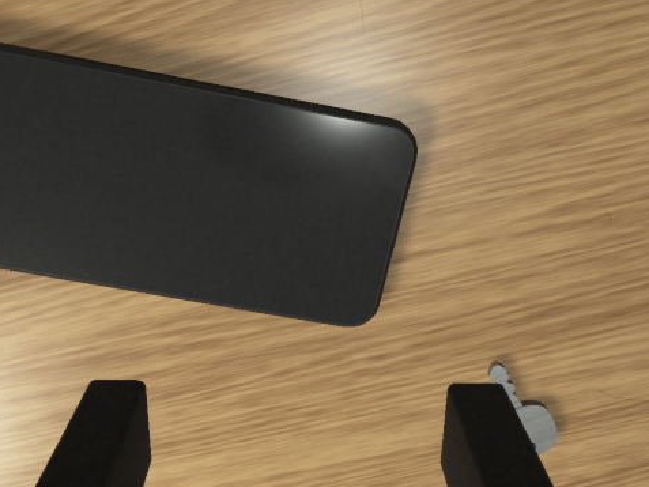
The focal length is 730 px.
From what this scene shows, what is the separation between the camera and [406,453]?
27.9 cm

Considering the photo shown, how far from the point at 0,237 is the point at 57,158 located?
34mm

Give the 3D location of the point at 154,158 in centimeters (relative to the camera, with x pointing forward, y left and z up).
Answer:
(22.8, 5.3, 2.6)

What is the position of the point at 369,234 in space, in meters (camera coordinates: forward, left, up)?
(0.239, -0.014, 0.003)

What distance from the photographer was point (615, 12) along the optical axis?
0.745 ft

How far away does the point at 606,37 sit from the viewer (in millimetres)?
229

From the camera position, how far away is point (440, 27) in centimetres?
22.6

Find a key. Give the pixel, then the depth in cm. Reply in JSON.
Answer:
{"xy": [528, 411], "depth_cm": 27.0}

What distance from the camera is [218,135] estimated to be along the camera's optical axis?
226mm

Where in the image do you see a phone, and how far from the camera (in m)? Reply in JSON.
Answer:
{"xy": [163, 184], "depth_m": 0.231}

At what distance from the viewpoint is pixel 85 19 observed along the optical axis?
22.1cm

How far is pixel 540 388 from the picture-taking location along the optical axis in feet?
0.889

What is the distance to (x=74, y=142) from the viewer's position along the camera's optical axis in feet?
0.738
